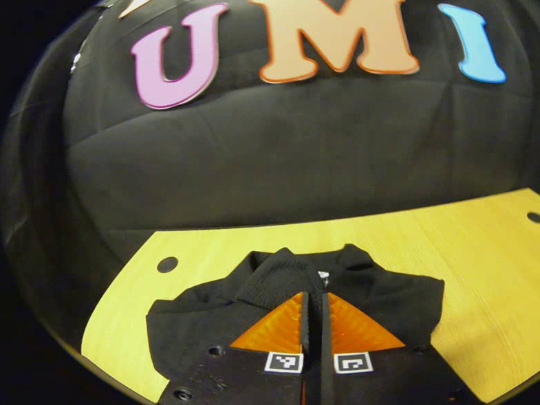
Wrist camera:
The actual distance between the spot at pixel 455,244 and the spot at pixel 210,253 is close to 45.2 cm.
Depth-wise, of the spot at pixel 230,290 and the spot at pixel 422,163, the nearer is the spot at pixel 230,290.
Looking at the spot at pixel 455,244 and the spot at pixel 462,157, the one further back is the spot at pixel 462,157.
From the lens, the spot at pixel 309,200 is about 45.7 cm away.
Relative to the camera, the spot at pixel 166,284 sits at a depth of 34.5 cm.
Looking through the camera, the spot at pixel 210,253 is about 41.7 cm away.
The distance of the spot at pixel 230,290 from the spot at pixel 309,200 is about 26.7 cm.
